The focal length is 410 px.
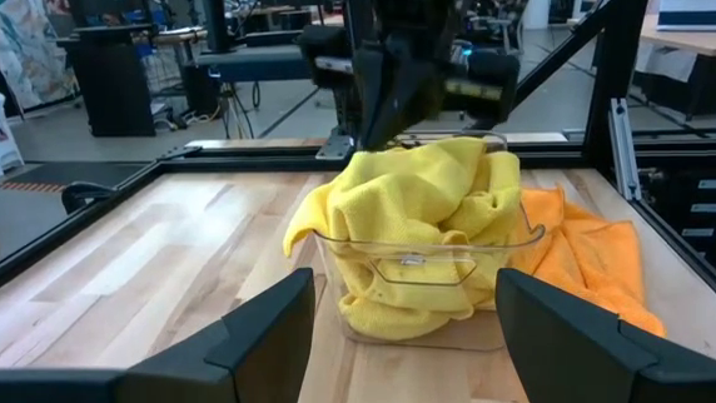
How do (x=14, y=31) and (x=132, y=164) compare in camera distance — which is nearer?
(x=132, y=164)

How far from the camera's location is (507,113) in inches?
12.87

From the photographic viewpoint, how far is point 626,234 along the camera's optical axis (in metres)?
0.419

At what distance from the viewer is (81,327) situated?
0.378m

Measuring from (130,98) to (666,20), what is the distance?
4.048 metres

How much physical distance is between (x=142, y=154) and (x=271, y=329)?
386.7 cm

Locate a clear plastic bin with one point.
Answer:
(404, 269)

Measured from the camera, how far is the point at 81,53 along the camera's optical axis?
11.964 feet

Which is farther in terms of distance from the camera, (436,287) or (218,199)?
(218,199)

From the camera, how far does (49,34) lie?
4878mm

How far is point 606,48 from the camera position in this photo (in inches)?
21.25

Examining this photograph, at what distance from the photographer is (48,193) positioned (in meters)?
2.890

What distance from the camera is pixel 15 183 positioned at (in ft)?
10.160

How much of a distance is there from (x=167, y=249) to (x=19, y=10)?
575.6cm

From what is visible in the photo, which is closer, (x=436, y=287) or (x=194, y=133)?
(x=436, y=287)

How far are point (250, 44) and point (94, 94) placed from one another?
3.465 metres

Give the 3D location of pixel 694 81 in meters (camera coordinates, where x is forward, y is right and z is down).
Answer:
(2.925, 2.494, -0.887)

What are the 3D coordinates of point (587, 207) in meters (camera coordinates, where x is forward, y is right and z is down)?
(0.511, 0.296, 0.007)
